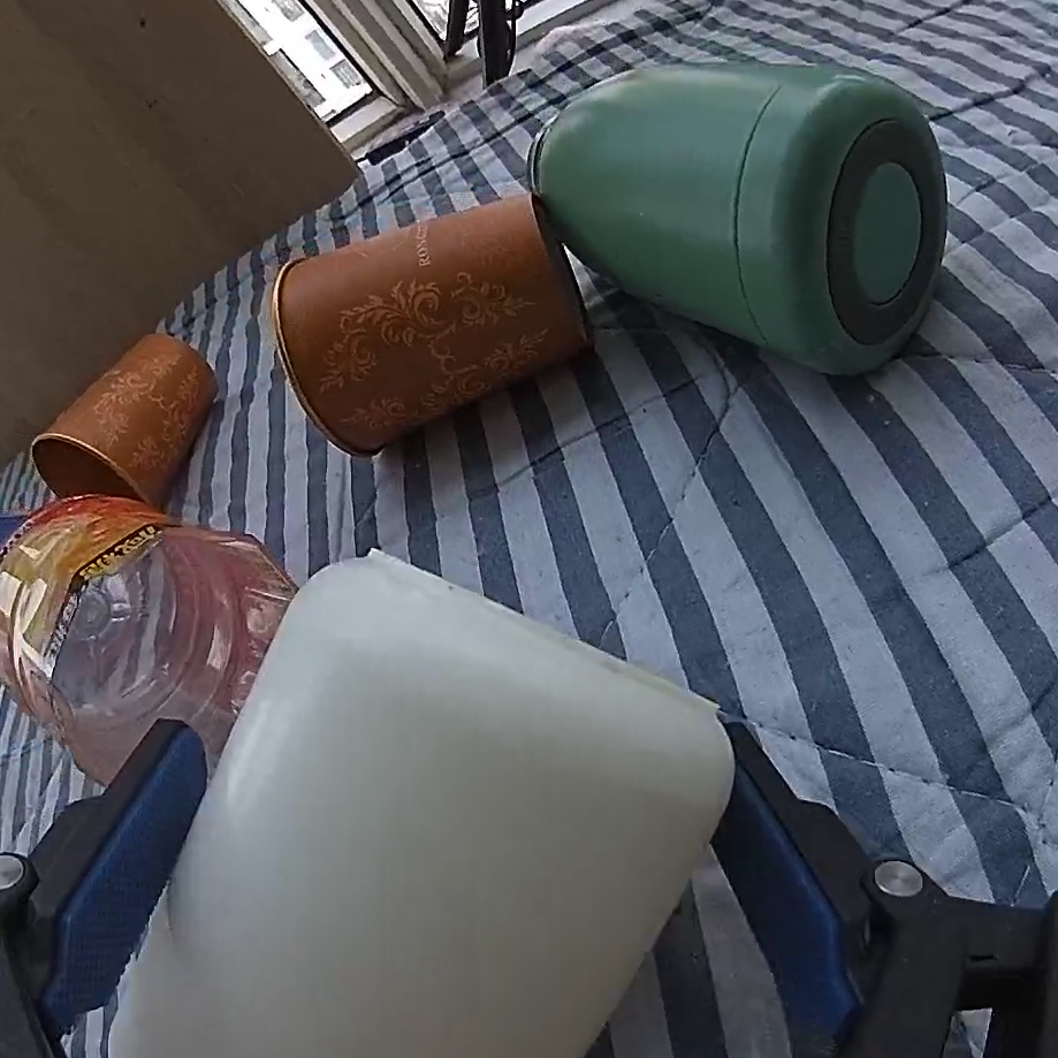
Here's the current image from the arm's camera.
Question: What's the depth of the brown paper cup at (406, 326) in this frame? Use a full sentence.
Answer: The brown paper cup at (406, 326) has a depth from the camera of 0.200 m.

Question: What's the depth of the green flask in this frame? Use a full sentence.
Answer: The green flask has a depth from the camera of 0.122 m.

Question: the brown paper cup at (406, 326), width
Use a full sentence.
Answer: Width-wise, the brown paper cup at (406, 326) comes in at 0.058 m.

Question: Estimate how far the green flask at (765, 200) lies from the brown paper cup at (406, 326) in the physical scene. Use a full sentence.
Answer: Measured point to point, the brown paper cup at (406, 326) and the green flask at (765, 200) are 0.109 m apart.

